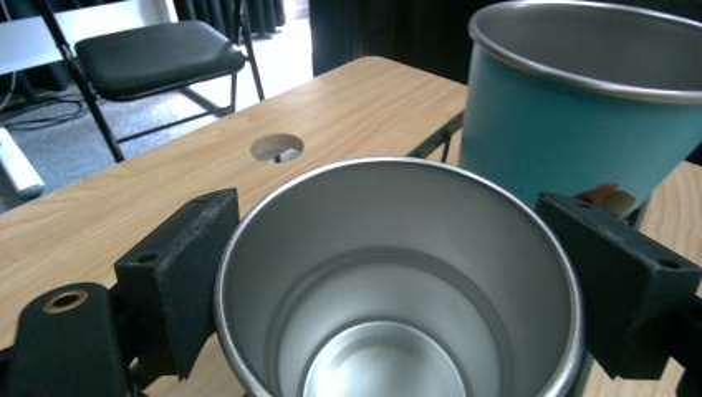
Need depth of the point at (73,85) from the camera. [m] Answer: 1.660 metres
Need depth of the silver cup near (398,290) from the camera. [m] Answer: 0.113 metres
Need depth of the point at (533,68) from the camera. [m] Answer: 0.099 metres
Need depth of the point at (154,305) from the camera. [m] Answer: 0.065 metres
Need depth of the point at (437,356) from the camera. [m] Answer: 0.108 metres
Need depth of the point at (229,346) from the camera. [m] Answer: 0.062 metres
